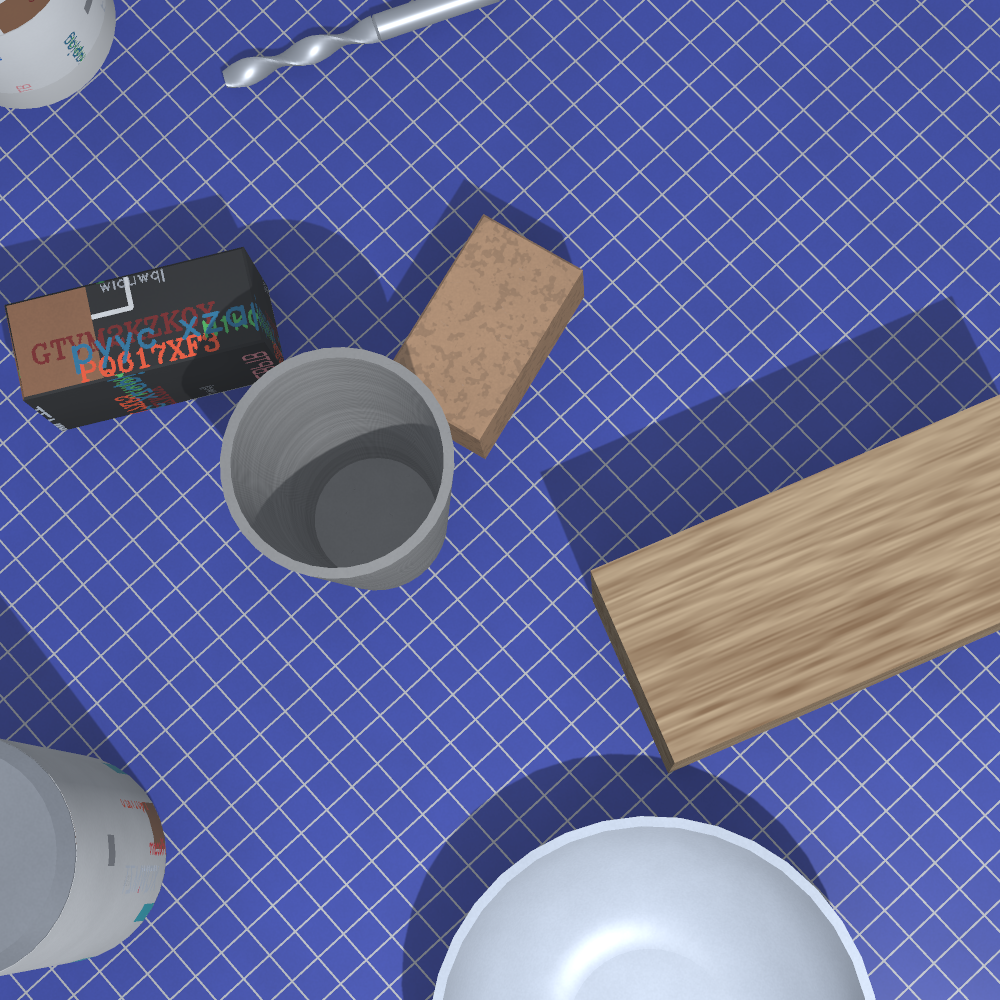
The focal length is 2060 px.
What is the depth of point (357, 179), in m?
0.703
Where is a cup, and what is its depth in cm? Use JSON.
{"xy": [341, 468], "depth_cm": 68.1}
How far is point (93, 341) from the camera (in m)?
0.648
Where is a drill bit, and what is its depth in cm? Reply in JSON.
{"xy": [356, 34], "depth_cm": 70.4}
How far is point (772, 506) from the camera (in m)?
0.603
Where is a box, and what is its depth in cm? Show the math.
Location: (144, 339)
Edge pixels: (17, 371), (272, 309)
Span in pixels = √((272 - 17)² + (371 - 309)²) = 262 px
Real span ≈ 8.5 cm
Depth = focal length × real span / span in pixels = 2060 × 8.5 / 262 = 66.8 cm
